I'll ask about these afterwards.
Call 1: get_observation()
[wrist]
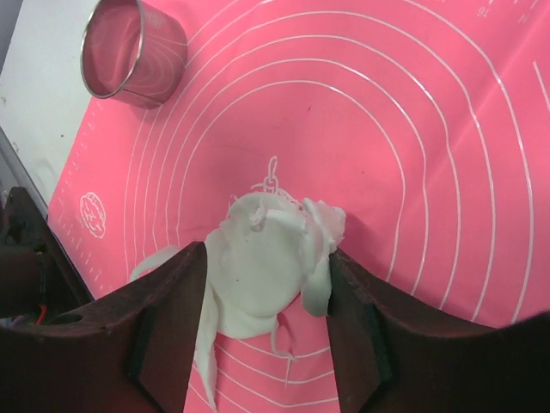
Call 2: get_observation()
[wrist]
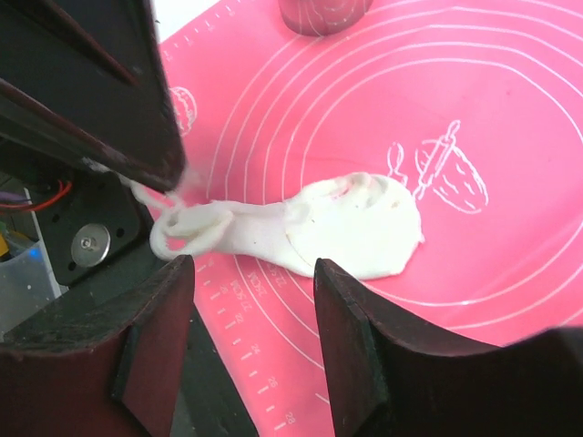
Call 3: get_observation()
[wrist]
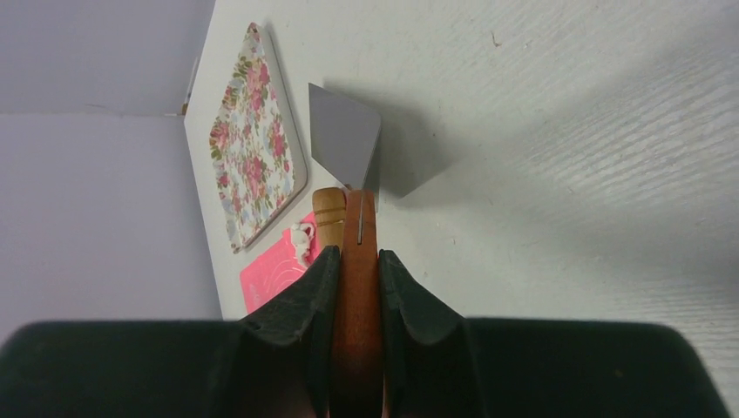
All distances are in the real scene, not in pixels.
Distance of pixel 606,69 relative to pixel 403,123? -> 13 cm
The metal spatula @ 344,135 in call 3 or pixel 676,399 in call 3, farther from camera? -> The metal spatula @ 344,135 in call 3
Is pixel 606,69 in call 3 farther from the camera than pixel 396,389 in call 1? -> Yes
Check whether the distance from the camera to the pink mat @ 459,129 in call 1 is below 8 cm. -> No
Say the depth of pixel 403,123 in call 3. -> 27 cm
